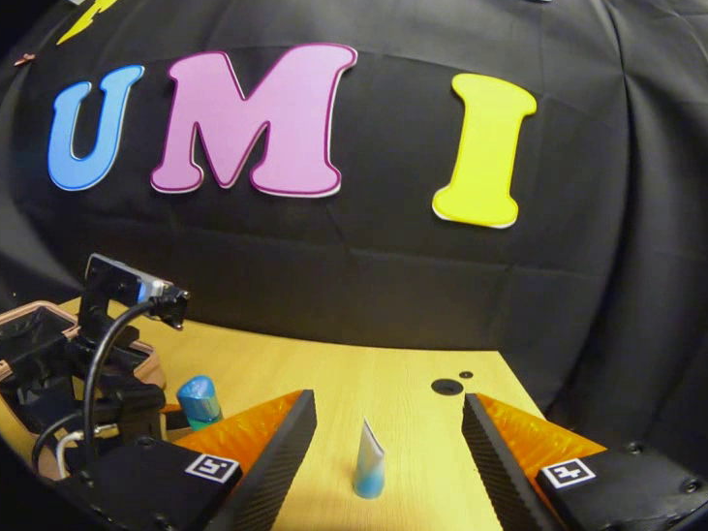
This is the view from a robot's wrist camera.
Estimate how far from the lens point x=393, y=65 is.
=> Estimated at 41.7 centimetres.
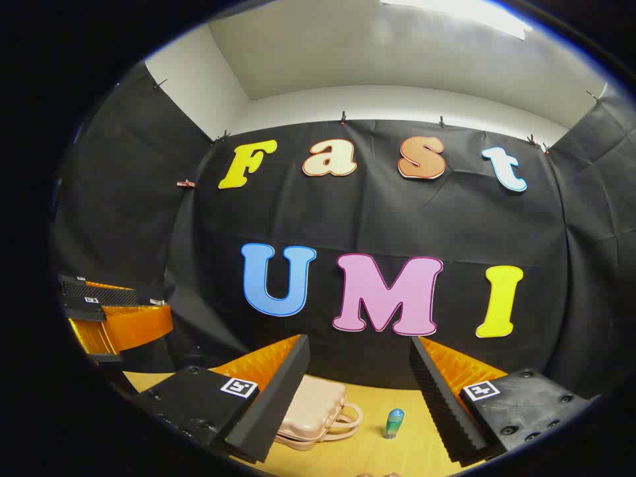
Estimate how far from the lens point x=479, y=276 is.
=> Estimated at 53.9 centimetres.
